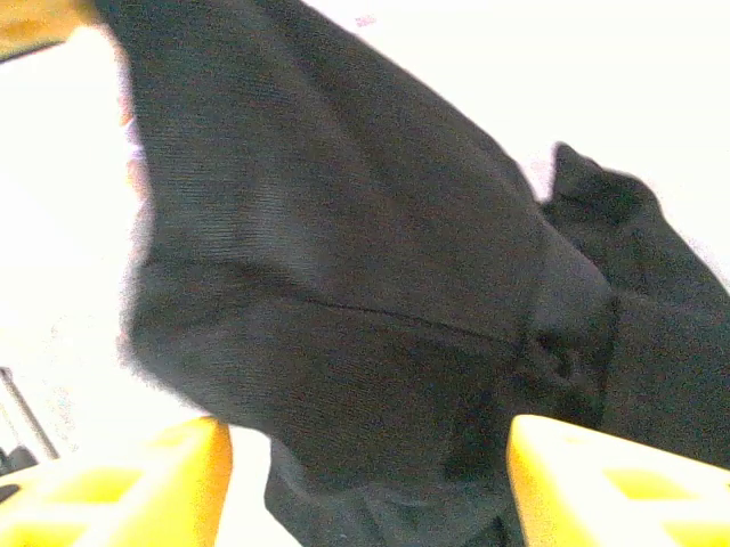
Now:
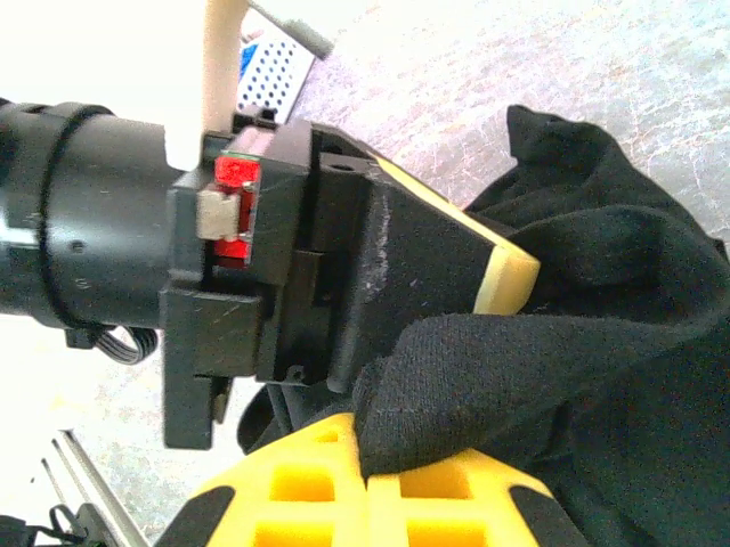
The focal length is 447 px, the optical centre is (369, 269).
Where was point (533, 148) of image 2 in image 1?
[576, 185]
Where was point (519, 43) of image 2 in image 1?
[563, 84]
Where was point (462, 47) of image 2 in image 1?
[506, 73]
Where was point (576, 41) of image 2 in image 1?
[619, 96]
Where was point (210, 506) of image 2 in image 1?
on the gripper
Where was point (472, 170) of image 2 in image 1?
hidden
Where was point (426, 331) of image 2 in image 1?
moved
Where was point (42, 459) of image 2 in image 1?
out of view
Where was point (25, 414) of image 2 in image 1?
out of view
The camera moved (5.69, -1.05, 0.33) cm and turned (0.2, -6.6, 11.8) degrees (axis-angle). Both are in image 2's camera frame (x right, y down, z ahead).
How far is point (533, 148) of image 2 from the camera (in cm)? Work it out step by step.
Match in image 1: (576, 185)
Lens distortion: small
With the camera's turn undone = (576, 185) rotated by (-0.2, 6.6, -11.8) degrees = (618, 133)
Parallax in x = 618 - 533 = 85 px
Pixels from centre = 618 - 369 = 249 px
Depth = (focal length · move right - pixels from centre · move ahead) / parallax = (447 · 5.69 - 249 · 0.33) / 85 = (2543.43 - 82.17) / 85 = 2461.26 / 85 = 29.0 cm
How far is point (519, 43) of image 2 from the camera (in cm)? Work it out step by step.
Match in image 1: (563, 84)
Lens distortion: small
With the camera's turn undone = (563, 84) rotated by (-0.2, 6.6, -11.8) degrees = (582, 33)
Parallax in x = 582 - 519 = 63 px
Pixels from centre = 582 - 369 = 213 px
Depth = (focal length · move right - pixels from centre · move ahead) / parallax = (447 · 5.69 - 213 · 0.33) / 63 = (2543.43 - 70.29) / 63 = 2473.14 / 63 = 39.3 cm
